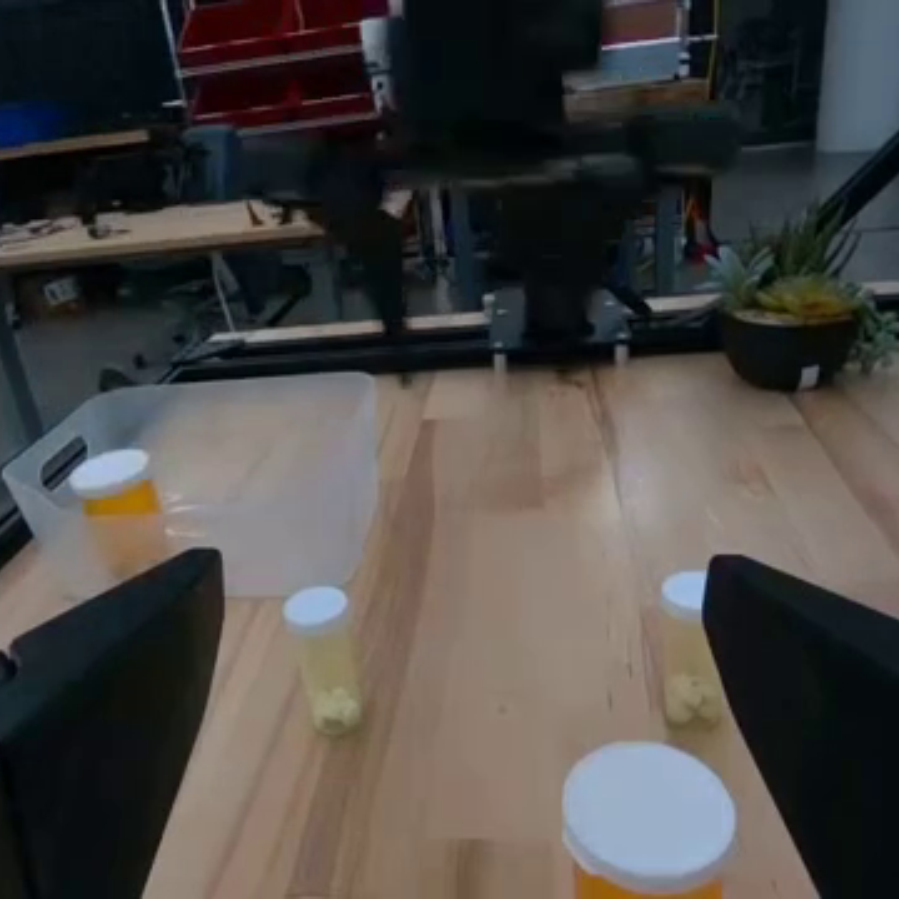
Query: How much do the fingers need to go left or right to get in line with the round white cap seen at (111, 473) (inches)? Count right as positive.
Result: -6.9
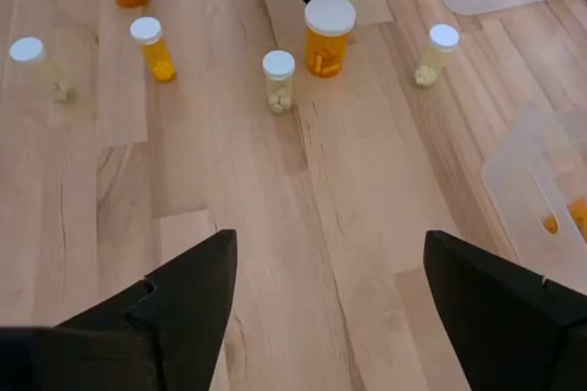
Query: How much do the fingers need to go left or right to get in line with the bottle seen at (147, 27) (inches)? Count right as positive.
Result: -5.6
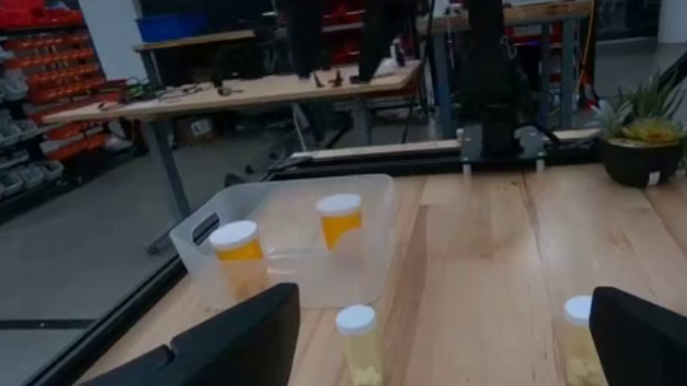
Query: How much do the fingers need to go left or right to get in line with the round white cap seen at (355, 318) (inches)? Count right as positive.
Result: -1.9
